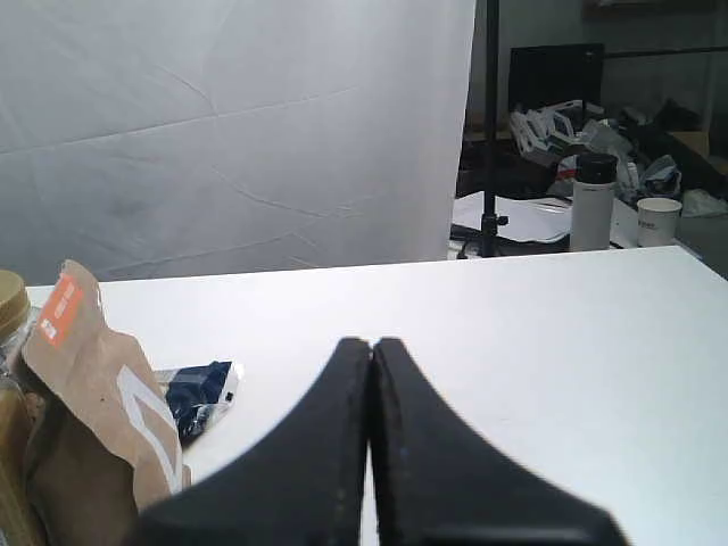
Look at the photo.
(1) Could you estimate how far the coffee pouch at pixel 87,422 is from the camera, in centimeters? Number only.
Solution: 25.1
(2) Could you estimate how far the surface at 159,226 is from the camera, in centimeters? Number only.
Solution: 104.6
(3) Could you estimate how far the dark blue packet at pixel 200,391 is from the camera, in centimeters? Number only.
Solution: 45.0
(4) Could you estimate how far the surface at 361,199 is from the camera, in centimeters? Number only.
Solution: 104.7
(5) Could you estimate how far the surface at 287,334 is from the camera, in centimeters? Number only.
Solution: 56.3
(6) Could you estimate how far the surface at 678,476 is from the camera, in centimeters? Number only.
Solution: 37.3
